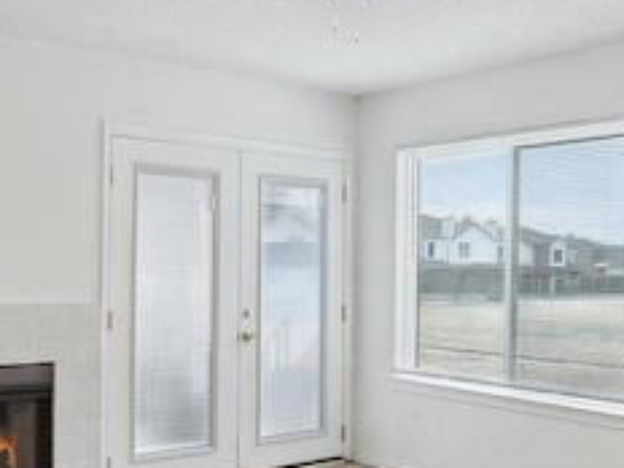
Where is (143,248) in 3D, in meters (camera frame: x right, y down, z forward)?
(-0.99, 0.09, 4.77)

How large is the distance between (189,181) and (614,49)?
92.8 inches

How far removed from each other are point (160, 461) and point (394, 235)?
216 cm

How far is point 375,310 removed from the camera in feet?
19.2

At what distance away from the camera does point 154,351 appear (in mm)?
4801

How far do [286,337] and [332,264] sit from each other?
0.63m

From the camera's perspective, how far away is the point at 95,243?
4.52 metres

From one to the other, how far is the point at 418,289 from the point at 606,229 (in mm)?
1297

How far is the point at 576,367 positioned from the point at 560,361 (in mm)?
100

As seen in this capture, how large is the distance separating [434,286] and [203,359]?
163 cm

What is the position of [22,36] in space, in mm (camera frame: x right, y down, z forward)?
(-1521, -1041, 4219)

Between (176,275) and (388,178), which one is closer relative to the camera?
(176,275)

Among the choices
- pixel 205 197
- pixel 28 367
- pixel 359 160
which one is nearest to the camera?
pixel 28 367

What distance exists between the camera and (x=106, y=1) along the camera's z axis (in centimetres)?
372

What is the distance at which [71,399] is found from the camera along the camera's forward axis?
4.34 meters

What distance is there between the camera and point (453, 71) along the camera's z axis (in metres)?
5.32

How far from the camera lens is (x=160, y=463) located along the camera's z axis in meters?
4.79

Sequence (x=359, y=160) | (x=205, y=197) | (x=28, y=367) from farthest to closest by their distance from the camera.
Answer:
(x=359, y=160), (x=205, y=197), (x=28, y=367)

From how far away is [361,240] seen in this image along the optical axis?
5947 millimetres

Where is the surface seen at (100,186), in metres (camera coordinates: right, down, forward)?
(-1.19, -0.26, 4.54)

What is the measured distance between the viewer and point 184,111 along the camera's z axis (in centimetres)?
495

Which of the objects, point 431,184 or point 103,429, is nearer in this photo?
point 103,429

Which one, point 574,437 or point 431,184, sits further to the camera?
point 431,184
